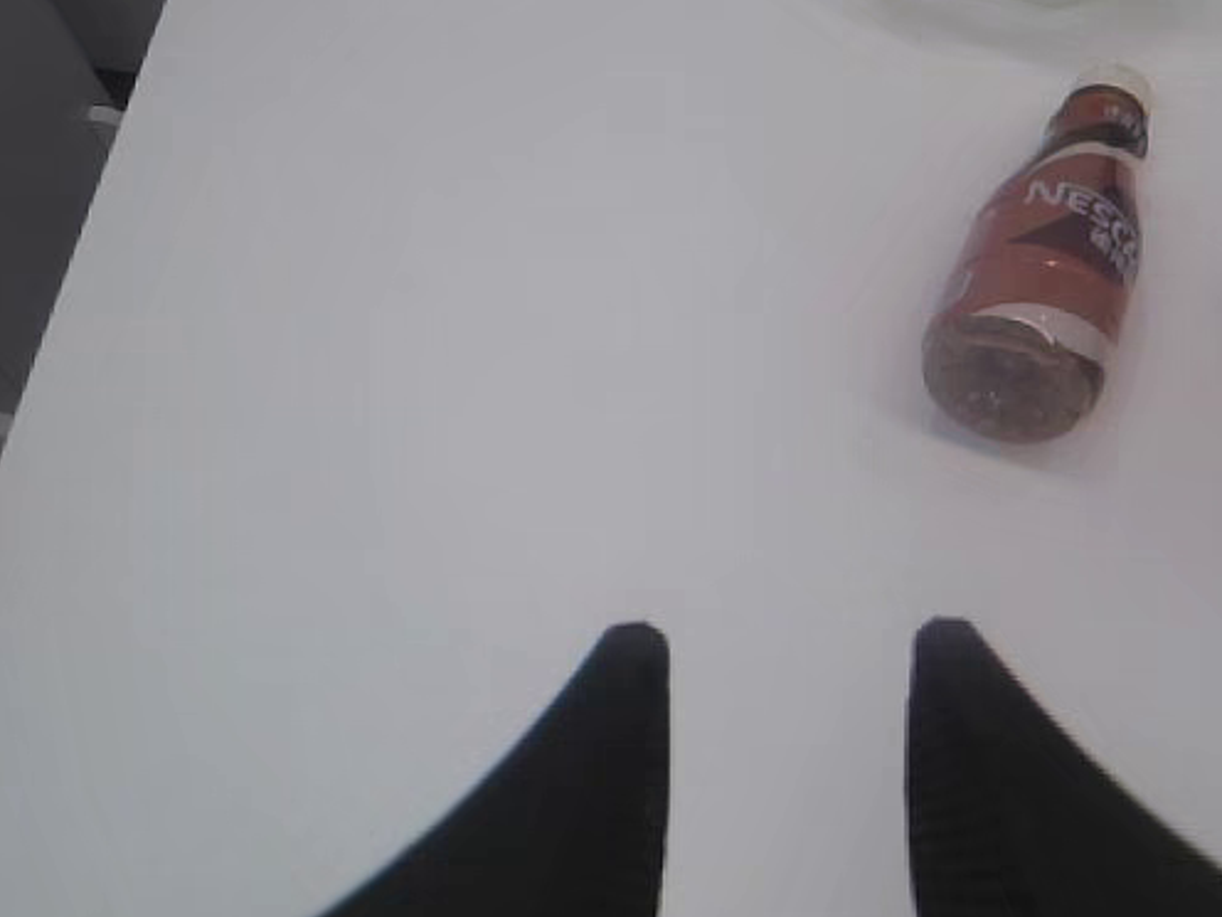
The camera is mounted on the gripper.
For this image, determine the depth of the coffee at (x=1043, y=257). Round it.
I'd say 38 cm.
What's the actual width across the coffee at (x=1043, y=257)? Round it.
I'd estimate 5 cm.
